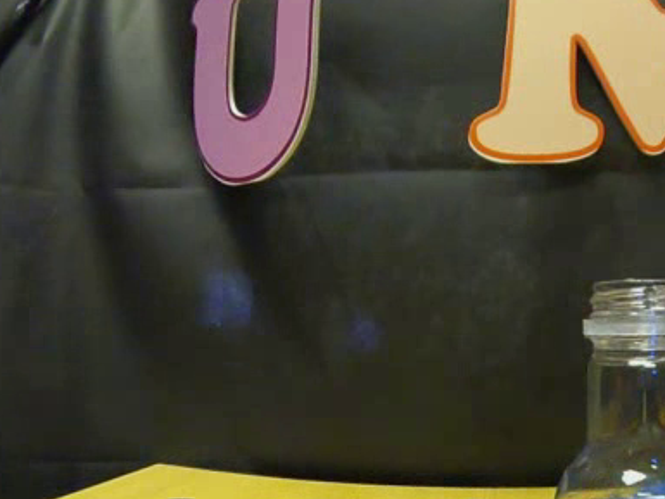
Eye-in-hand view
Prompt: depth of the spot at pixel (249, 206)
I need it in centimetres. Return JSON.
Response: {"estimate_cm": 57.7}

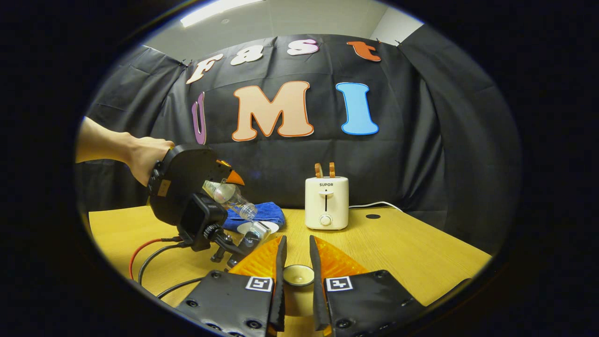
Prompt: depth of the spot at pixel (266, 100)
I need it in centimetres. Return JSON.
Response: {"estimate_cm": 62.8}

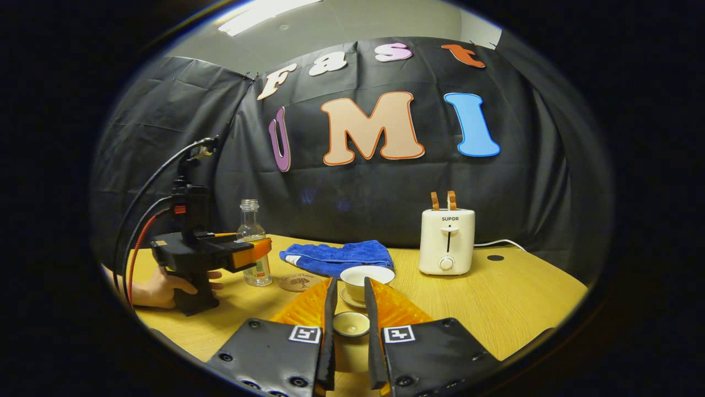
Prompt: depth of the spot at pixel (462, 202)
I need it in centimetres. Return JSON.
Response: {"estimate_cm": 52.2}

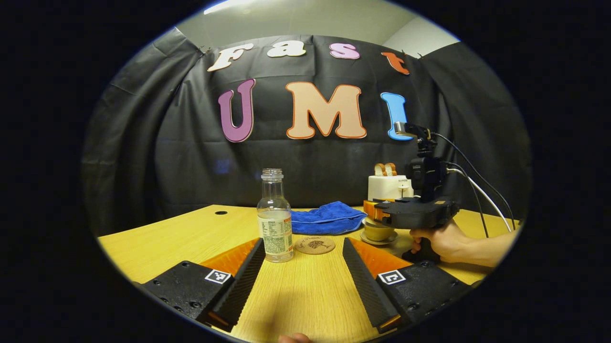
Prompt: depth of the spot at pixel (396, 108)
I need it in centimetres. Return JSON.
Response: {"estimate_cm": 60.0}

